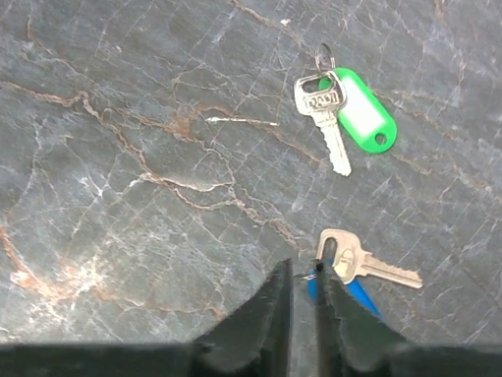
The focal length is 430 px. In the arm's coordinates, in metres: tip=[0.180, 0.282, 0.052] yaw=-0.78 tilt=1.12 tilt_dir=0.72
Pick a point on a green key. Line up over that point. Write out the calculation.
Green key: at (365, 119)
Spot straight below the gripper: (288, 280)
Offset right in the picture ~ 0.036 m
Offset up in the picture ~ 0.079 m
Picture right, in the arm's axes = (cos(yaw), sin(yaw)) = (cos(-0.78), sin(-0.78)) = (0.711, -0.703)
Picture up, in the arm's axes = (-sin(yaw), cos(yaw)) = (0.703, 0.711)
Move = offset right * picture right + offset up * picture up = 0.036 * (0.711, -0.703) + 0.079 * (0.703, 0.711) = (0.081, 0.031) m
Target = tip + move = (0.180, 0.282) + (0.081, 0.031) = (0.261, 0.313) m
Distance to move = sqrt(0.081**2 + 0.031**2) = 0.087 m
Lined up before the move (within 0.02 m)? 0.087 >= 0.02, so no
